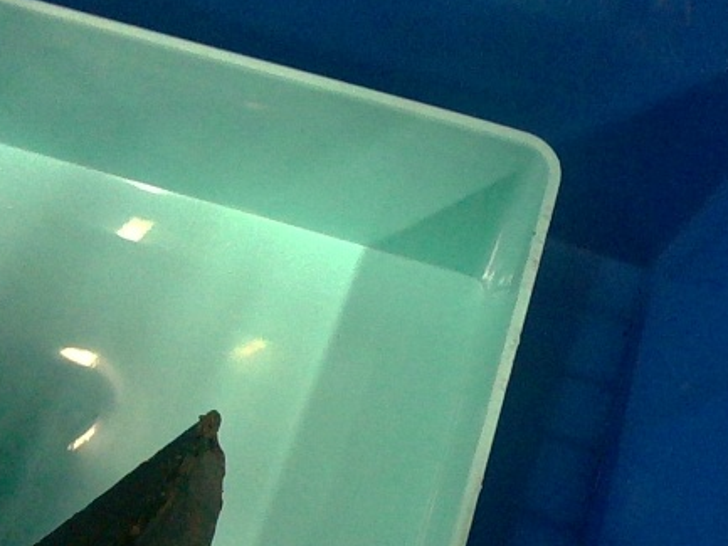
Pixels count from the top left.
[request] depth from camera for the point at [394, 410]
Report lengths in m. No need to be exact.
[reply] 0.28 metres
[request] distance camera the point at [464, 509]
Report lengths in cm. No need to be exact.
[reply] 16 centimetres
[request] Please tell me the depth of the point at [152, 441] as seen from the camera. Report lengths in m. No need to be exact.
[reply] 0.28 metres
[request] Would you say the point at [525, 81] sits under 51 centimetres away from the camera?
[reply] Yes
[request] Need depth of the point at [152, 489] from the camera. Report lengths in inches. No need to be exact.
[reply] 3 inches
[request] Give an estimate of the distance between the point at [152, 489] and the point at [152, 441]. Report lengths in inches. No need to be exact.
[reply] 8 inches
